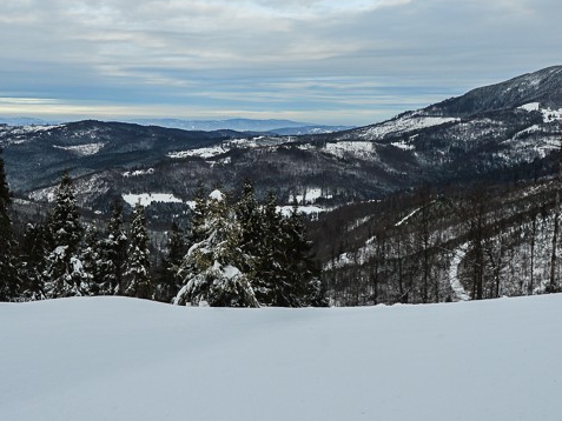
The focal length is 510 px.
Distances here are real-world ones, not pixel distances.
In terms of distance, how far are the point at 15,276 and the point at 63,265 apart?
3.23 m

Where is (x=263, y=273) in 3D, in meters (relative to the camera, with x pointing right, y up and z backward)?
(-1.06, -3.56, -29.37)

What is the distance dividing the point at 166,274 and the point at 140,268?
4.43 metres

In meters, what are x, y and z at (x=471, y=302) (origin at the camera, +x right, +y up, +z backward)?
(5.10, -2.49, -14.92)

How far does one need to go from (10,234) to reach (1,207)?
1.81m

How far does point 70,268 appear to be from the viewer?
101ft

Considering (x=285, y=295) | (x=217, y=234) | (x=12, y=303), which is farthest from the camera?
(x=285, y=295)

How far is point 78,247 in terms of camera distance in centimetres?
3284

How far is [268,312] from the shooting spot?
17024 millimetres

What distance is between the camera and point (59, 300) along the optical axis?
1831cm

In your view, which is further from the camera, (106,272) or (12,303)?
(106,272)

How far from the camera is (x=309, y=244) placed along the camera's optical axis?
33.4 meters

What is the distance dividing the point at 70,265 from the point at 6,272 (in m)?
4.34

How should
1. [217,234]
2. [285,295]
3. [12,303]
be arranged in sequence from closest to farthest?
[12,303], [217,234], [285,295]

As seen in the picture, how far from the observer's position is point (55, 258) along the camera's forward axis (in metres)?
31.4

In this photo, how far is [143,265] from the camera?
31781mm

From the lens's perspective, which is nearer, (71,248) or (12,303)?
(12,303)

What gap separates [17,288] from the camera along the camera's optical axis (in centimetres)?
3189

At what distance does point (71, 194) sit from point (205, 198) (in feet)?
36.7

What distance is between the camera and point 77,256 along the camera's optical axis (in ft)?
103

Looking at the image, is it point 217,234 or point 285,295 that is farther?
point 285,295

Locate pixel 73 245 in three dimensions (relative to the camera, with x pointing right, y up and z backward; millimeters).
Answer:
(-13336, -2287, -31737)

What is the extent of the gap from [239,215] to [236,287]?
6454mm
